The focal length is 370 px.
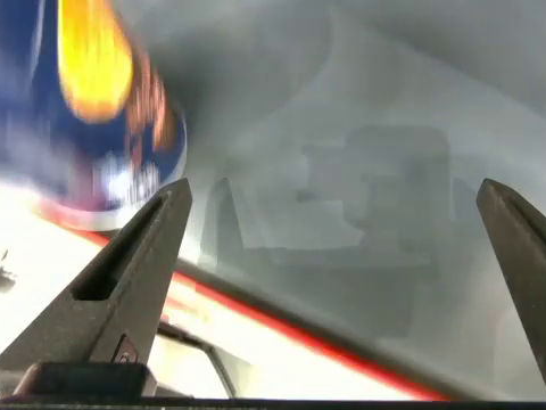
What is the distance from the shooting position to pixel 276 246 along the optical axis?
15.7 centimetres

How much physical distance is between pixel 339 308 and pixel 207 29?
141 millimetres

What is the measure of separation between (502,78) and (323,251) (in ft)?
0.43

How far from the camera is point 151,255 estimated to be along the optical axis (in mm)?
97

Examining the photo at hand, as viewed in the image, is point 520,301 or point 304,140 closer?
point 520,301

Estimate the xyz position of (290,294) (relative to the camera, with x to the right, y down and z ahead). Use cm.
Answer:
(0.8, 3.7, 15.3)

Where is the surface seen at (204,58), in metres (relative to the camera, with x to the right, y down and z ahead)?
(-0.031, -0.067, 0.176)

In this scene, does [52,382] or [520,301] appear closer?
[52,382]

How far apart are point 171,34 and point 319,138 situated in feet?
0.28

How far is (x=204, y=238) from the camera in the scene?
0.517ft

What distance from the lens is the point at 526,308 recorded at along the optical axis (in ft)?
0.30

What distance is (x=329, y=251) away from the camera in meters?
0.16

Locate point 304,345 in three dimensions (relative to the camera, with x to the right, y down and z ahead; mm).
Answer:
(13, 58, 152)

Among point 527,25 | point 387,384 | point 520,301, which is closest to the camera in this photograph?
point 520,301

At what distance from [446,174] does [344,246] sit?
0.200ft

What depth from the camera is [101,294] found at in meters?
0.09

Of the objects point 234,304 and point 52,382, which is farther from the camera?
point 234,304

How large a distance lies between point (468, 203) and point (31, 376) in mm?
168

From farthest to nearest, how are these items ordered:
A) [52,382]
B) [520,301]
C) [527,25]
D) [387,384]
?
[527,25] → [387,384] → [520,301] → [52,382]

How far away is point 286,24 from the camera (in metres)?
0.18

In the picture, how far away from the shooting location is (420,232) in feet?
0.53

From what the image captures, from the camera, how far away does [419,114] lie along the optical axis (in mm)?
176

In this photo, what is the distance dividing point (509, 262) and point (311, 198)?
8.2 cm
